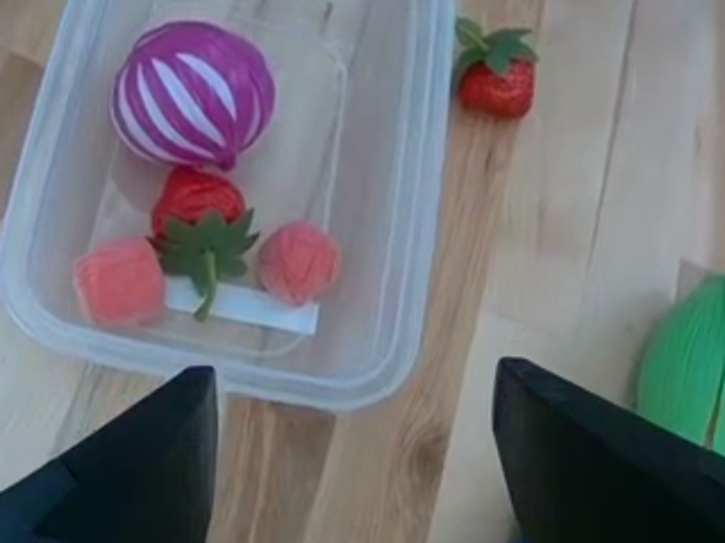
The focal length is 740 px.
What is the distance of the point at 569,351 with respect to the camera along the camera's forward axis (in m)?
0.303

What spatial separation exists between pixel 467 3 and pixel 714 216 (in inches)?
5.83

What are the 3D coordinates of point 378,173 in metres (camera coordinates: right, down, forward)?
(0.005, -0.036, 0.270)

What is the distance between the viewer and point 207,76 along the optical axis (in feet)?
0.721

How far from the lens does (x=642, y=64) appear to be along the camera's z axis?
0.360 metres

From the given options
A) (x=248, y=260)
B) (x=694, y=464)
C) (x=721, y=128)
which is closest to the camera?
(x=694, y=464)

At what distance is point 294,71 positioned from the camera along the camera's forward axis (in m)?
0.291

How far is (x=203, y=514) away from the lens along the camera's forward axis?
9.3 cm

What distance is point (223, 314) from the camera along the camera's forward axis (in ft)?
0.829

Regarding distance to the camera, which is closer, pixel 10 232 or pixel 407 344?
pixel 10 232

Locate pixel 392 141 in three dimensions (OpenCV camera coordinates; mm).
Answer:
(9, -45, 260)

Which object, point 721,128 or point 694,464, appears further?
point 721,128

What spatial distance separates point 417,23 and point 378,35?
3.5 cm

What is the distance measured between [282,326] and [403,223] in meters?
0.058

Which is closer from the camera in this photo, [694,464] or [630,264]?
[694,464]

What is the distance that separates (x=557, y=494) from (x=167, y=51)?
180 millimetres

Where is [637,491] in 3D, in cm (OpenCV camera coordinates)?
(2.6, 2.1, 7.3)

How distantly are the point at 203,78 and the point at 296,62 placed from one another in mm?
81

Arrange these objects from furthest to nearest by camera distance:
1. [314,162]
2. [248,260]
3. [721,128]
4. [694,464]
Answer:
[721,128]
[314,162]
[248,260]
[694,464]

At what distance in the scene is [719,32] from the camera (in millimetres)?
385

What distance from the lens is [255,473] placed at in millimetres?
245

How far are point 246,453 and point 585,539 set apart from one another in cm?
17.8

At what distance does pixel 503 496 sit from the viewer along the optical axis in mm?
276
